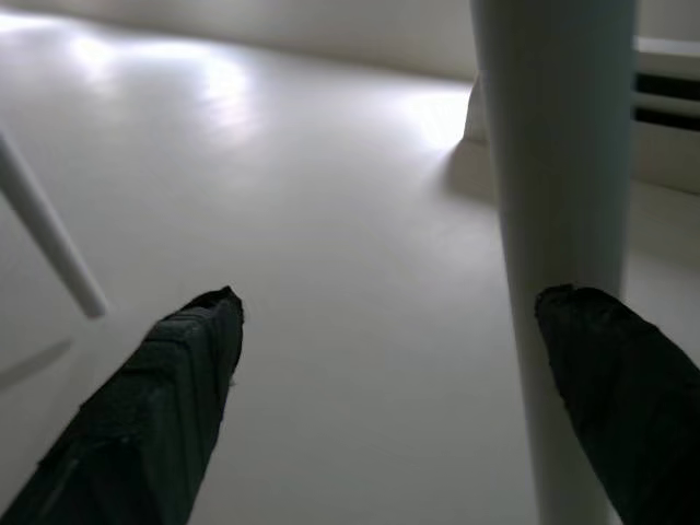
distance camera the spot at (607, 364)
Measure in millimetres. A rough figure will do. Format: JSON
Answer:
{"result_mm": 77}
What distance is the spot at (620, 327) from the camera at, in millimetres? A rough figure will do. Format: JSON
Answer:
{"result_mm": 78}
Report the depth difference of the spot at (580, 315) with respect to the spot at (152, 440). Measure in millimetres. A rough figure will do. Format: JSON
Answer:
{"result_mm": 22}
